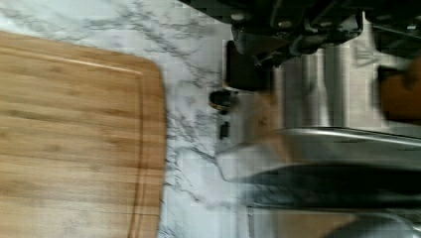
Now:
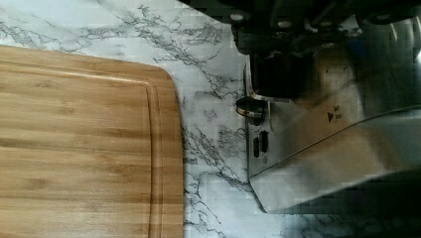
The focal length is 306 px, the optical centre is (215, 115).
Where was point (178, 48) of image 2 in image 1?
[166, 41]
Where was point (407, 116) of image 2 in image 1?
[305, 130]
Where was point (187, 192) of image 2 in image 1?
[167, 161]
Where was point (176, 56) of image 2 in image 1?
[164, 48]
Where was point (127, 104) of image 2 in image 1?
[123, 90]
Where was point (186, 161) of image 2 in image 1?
[168, 137]
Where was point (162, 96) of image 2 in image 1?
[151, 85]
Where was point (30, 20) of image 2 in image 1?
[42, 10]
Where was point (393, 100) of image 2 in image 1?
[298, 119]
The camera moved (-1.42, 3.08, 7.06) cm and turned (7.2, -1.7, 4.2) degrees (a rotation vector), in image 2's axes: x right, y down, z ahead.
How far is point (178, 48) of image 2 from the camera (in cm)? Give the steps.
Match in image 1: (166, 41)
Lens distortion: small
Corrected for the turn = (166, 41) rotated by (-7.2, 1.7, -4.2) degrees = (172, 84)
Parallax in y = 84 - 48 = 36 px
Pixels from centre = 84 - 115 = -31 px
Depth = (focal length * move down - pixels from centre * move ahead) / parallax = (306 * 3.08 - (-31) * 7.06) / 36 = (942.48 - (-218.86)) / 36 = 1161.34 / 36 = 32.3 cm
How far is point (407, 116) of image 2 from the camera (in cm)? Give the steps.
Match in image 1: (305, 130)
Lens distortion: small
Corrected for the turn = (305, 130) rotated by (-7.2, 1.7, -4.2) degrees = (319, 162)
Parallax in x = 319 - 407 = -88 px
Pixels from centre = 319 - 215 = 104 px
Depth = (focal length * move right - pixels from centre * move ahead) / parallax = (306 * (-1.42) - 104 * 7.06) / (-88) = (-434.52 - 734.24) / (-88) = -1168.76 / (-88) = 13.3 cm
